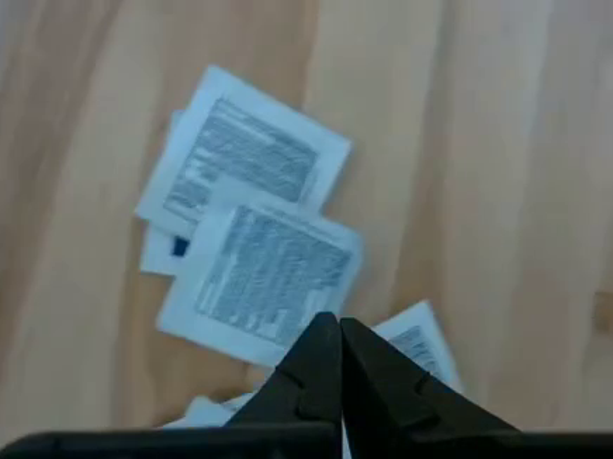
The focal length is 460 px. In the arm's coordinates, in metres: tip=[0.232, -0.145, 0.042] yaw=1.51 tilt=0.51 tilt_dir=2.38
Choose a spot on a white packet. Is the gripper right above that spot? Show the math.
White packet: at (243, 139)
Spot straight below the gripper: (299, 321)
Offset right in the image: about -0.017 m
Offset up in the image: about 0.055 m
Image right, in the arm's axes = (cos(yaw), sin(yaw)) = (cos(1.51), sin(1.51)) = (0.061, 0.998)
Image up, in the arm's axes = (-sin(yaw), cos(yaw)) = (-0.998, 0.061)
Move = offset right * image right + offset up * image up = -0.017 * (0.061, 0.998) + 0.055 * (-0.998, 0.061) = (-0.056, -0.014) m
New position = tip + move = (0.232, -0.145) + (-0.056, -0.014) = (0.176, -0.159) m
Length of the move = sqrt((-0.056)^2 + (-0.014)^2) = 0.058 m
Lined up (within 0.02 m)? 0.058 >= 0.02, so no
